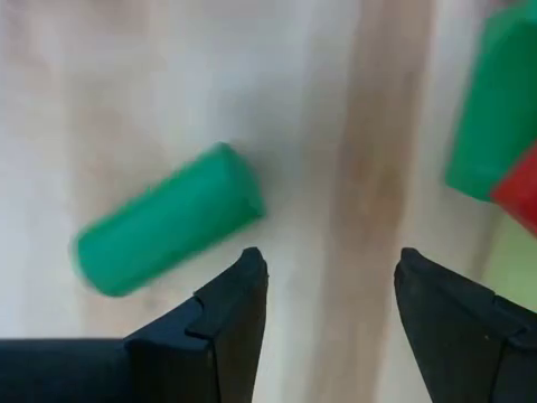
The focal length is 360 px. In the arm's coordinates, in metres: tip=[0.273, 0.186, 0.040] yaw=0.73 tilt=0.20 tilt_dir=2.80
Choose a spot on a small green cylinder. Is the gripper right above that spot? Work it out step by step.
Small green cylinder: pixel (168, 219)
Where the gripper would land: (330, 238)
Error right in the image ~ -0.050 m
Error up in the image ~ 0.014 m
Image right, in the arm's axes = (cos(yaw), sin(yaw)) = (cos(0.73), sin(0.73)) = (0.745, 0.667)
Image up, in the arm's axes = (-sin(yaw), cos(yaw)) = (-0.667, 0.745)
Move = error right * image right + error up * image up = -0.050 * (0.745, 0.667) + 0.014 * (-0.667, 0.745) = (-0.047, -0.023) m
Goal = tip + move = (0.273, 0.186) + (-0.047, -0.023) = (0.226, 0.163) m
Length of the move = sqrt((-0.047)**2 + (-0.023)**2) = 0.052 m
Lined up (within 0.02 m)? 0.052 >= 0.02, so no
